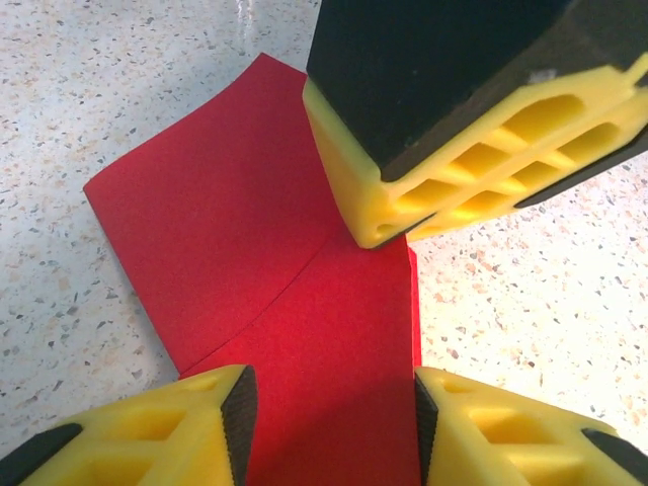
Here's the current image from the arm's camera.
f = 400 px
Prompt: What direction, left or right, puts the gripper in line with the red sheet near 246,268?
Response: left

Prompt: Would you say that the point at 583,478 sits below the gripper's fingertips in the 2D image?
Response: yes

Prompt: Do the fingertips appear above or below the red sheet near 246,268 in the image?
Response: below

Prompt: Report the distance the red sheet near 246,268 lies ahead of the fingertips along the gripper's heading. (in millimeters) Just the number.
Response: 49

